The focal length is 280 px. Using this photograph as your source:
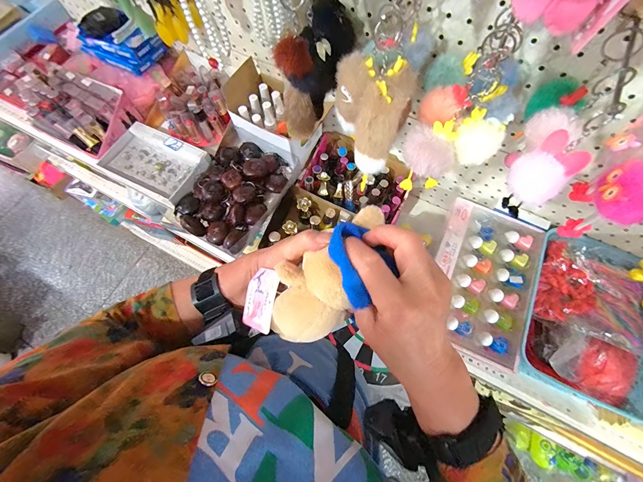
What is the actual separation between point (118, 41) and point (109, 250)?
1.15m

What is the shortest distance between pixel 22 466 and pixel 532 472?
151.9 cm

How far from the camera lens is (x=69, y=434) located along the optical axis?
173 millimetres

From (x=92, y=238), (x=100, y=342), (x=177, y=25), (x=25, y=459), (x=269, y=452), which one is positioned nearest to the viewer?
(x=25, y=459)

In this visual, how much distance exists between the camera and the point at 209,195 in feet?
1.74

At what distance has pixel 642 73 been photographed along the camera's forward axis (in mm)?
295

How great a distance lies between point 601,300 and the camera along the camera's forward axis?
1.624 feet

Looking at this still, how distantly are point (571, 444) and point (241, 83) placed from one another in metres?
1.05

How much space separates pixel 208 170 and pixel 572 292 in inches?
27.39

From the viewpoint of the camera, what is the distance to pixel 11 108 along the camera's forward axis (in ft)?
2.04

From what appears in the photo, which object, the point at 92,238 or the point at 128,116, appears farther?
the point at 92,238

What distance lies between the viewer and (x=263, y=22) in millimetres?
408

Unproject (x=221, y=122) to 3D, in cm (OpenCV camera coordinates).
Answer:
(-20.4, -24.4, 58.5)

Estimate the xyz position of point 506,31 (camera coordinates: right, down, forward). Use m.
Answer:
(0.173, -0.196, 0.265)

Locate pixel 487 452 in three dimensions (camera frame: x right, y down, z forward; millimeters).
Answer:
(133, 169, 227)

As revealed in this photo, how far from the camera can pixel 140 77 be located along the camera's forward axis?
1.943 feet

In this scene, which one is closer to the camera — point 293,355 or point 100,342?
point 100,342

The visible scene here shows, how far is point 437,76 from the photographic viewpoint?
33.9 cm

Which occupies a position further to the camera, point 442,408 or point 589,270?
point 589,270

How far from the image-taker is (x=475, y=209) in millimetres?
543

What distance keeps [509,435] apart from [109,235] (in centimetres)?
182.6

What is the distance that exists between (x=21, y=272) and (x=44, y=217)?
0.29 meters

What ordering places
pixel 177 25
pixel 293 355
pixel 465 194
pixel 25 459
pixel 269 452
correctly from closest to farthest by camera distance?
pixel 25 459
pixel 269 452
pixel 293 355
pixel 177 25
pixel 465 194
